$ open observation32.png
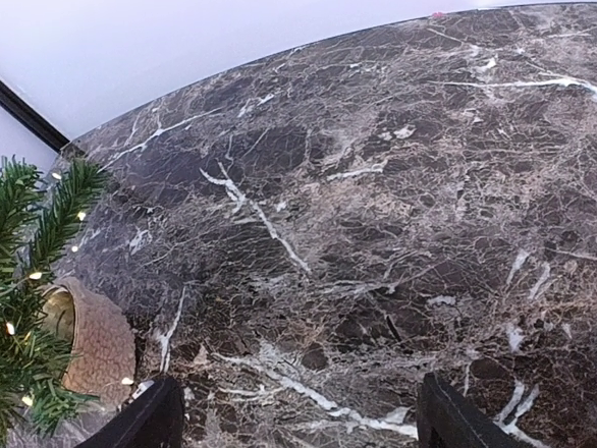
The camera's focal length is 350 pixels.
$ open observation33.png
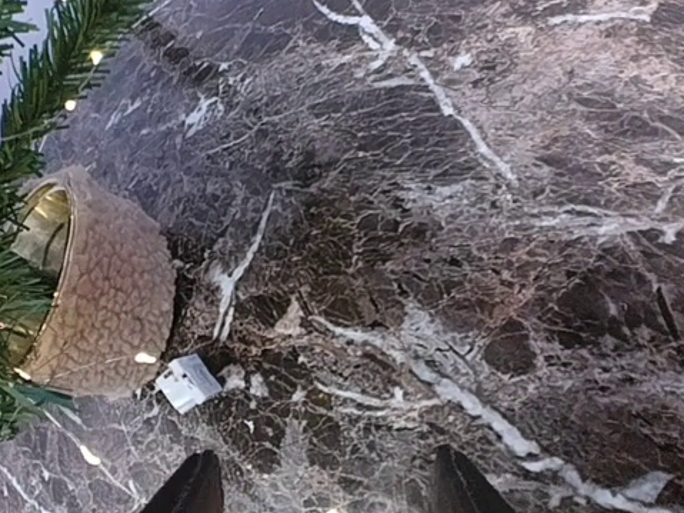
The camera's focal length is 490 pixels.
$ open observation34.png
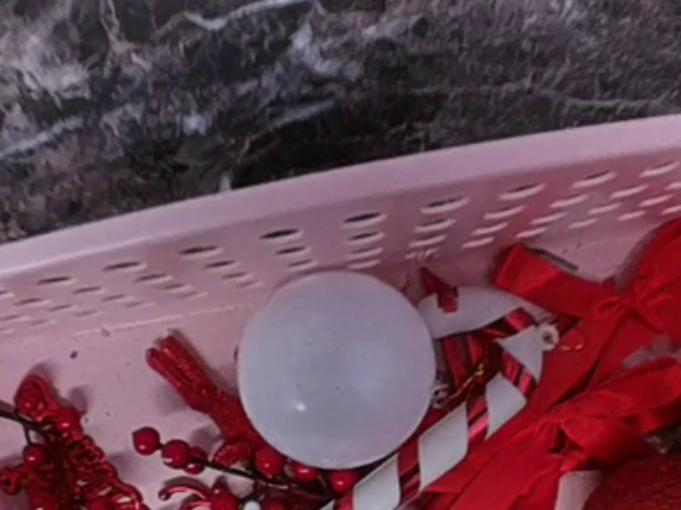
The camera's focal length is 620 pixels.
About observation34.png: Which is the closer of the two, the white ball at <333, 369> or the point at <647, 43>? The white ball at <333, 369>
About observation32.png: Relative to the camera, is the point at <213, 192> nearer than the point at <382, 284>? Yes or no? No
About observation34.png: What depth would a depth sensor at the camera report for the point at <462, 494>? 15.1 cm
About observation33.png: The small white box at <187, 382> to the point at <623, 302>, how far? 14.8 cm
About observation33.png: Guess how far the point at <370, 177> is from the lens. 19.1 cm
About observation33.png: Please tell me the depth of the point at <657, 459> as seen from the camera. 10.8 cm
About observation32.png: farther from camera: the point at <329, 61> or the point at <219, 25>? The point at <219, 25>
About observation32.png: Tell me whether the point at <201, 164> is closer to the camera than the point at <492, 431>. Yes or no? No
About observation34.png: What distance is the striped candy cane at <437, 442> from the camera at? 15.2 cm
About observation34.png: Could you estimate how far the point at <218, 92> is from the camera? 18.6 cm
